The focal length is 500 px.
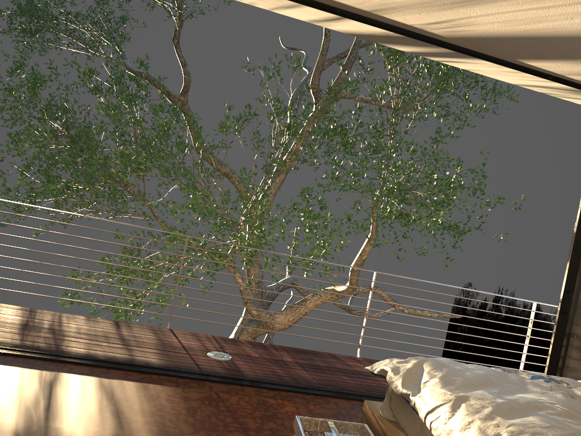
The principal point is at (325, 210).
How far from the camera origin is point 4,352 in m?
2.87

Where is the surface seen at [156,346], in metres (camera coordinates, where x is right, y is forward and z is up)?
(-1.20, 3.55, -0.96)

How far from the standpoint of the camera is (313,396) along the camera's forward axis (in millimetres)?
3259

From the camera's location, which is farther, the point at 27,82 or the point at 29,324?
the point at 27,82

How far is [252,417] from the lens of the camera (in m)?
2.75

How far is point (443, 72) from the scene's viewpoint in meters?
7.91

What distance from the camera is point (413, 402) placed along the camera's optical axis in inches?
85.9

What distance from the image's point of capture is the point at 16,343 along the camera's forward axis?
3.07 meters

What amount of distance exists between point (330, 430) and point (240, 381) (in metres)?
2.63

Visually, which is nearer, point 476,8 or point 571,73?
point 476,8

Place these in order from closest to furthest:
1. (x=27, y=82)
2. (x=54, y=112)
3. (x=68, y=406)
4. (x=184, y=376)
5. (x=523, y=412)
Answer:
(x=523, y=412), (x=68, y=406), (x=184, y=376), (x=27, y=82), (x=54, y=112)

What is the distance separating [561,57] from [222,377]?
2914 mm

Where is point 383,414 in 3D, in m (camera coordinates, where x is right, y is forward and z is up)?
(0.28, 2.43, -0.99)

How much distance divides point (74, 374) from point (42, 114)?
6.76 m

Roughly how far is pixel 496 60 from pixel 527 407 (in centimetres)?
242

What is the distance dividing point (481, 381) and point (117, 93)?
29.1ft

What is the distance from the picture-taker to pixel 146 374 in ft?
9.93

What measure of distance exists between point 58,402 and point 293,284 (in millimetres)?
11074

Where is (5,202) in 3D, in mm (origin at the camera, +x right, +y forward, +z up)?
(-5491, 8599, 129)

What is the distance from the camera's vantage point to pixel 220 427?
8.39ft

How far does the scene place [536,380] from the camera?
2.42 metres

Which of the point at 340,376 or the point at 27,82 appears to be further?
the point at 27,82

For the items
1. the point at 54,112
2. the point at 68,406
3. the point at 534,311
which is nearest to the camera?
the point at 68,406
